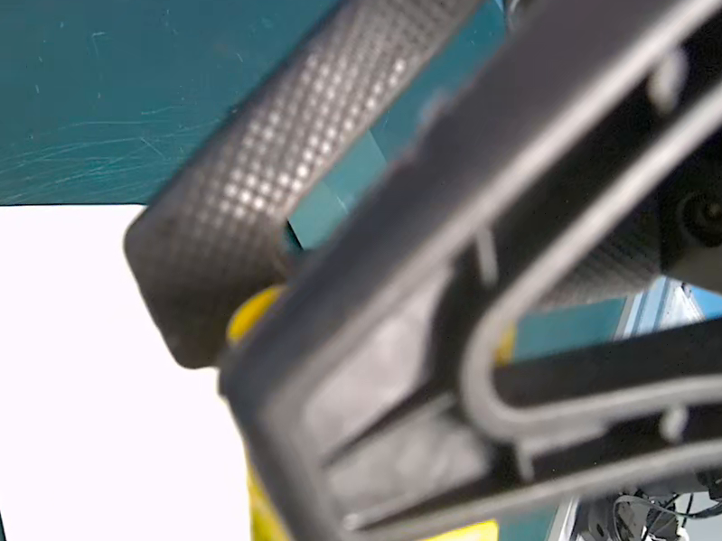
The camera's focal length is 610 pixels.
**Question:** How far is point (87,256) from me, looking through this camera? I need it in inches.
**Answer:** About 10 inches from the camera.

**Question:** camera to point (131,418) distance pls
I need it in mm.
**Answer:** The depth is 255 millimeters.

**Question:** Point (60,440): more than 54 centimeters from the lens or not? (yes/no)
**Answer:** No.

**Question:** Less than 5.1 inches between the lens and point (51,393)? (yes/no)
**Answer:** No.

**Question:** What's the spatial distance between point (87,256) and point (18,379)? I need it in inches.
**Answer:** Just about 2 inches.

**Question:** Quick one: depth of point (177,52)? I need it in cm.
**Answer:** It's roughly 33 centimeters from the lens.

